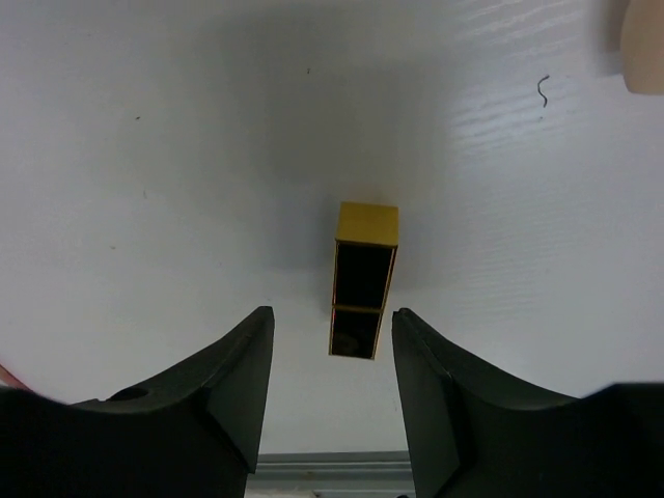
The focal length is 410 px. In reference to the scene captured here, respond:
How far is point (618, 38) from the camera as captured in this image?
4.48 inches

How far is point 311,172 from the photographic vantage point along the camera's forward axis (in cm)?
15.4

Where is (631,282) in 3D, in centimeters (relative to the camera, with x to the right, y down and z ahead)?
(12.7, 1.2, 17.5)

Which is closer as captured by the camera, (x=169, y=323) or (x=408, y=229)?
(x=408, y=229)

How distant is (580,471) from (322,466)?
355 mm

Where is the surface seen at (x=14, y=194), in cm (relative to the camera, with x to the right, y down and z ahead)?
(-14.2, -2.6, 17.6)

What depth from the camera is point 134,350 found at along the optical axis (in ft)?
0.838

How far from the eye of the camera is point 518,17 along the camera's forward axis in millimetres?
113

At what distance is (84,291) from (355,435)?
8.22 inches

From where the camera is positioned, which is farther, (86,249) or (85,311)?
(85,311)

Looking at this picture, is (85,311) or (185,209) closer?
(185,209)

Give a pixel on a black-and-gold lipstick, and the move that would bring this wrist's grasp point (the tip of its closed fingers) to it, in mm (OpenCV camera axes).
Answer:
(363,280), offset (12, -11, 9)

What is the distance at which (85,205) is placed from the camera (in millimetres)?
177

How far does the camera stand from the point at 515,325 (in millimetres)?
202

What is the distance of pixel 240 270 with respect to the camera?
0.195 meters

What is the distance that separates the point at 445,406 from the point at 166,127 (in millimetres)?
132

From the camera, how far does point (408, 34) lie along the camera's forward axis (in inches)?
4.66
